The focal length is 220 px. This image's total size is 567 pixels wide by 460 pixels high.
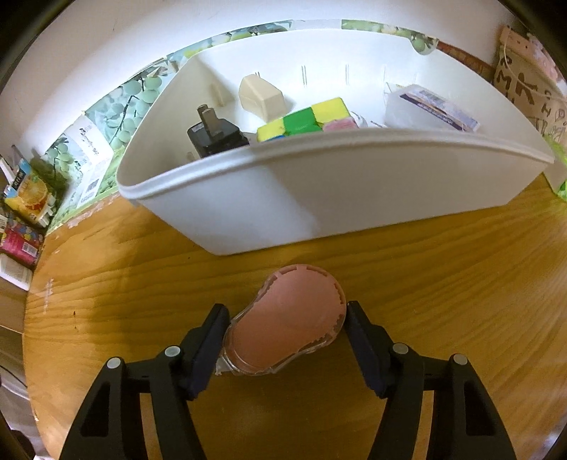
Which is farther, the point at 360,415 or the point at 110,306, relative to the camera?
the point at 110,306

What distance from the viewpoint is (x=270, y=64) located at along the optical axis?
0.198 metres

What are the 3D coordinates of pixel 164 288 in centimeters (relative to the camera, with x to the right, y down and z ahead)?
(-9.1, 2.8, 14.3)

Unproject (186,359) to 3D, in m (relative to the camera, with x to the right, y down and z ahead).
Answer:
(-0.038, 0.041, 0.069)

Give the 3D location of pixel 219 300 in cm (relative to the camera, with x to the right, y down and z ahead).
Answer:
(-4.4, 3.3, 13.5)

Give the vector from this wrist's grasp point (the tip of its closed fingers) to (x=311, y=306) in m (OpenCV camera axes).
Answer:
(0.011, -0.008, -0.022)

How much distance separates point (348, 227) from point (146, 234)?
167 millimetres

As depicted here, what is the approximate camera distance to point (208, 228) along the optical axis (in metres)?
0.105

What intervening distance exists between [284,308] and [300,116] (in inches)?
4.11

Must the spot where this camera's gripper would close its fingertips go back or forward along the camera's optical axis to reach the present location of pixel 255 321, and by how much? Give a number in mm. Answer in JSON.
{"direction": "back", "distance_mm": 24}

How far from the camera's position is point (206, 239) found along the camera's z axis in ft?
0.383

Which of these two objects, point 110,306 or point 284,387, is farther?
point 110,306

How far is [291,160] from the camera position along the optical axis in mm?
69

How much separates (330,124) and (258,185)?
54mm

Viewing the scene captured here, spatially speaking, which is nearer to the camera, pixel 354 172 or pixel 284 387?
pixel 354 172

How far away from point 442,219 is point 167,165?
19.9cm

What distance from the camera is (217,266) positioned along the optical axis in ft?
0.477

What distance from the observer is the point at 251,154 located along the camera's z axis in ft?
0.209

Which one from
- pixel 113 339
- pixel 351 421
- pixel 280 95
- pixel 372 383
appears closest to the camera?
pixel 372 383

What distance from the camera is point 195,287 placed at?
0.462ft

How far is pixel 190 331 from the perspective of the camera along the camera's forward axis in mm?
87

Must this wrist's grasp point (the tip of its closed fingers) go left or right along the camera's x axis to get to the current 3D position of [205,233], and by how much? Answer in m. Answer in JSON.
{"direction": "left", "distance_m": 0.044}

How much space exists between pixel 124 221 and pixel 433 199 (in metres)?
0.266

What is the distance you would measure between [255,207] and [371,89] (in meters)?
0.269

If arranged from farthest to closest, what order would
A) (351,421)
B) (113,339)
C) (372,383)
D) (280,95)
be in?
(280,95) > (113,339) > (351,421) > (372,383)

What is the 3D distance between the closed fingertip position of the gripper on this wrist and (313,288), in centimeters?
2.7

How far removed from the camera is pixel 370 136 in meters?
0.063
